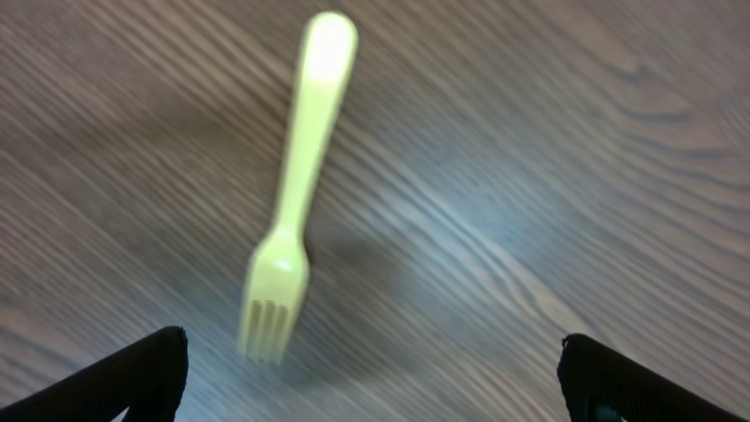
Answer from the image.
how far sideways is the fork from the tool tip
I need it in centimeters. Round it. Don't use digits.
Four centimetres left.
Tell me the along-axis distance from the gripper's tips to the fork. I need it in centimeters. Round it. Don't use digits.
Seven centimetres.
